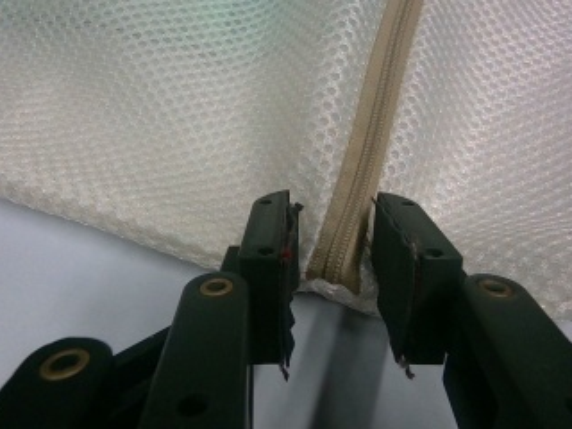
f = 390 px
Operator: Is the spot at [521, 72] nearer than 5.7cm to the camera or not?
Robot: nope
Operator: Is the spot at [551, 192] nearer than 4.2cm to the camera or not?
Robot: nope
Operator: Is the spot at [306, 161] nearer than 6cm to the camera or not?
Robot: nope
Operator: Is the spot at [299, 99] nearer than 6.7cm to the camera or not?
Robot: nope
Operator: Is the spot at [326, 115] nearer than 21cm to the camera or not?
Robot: yep
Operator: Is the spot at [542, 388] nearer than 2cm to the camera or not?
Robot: nope
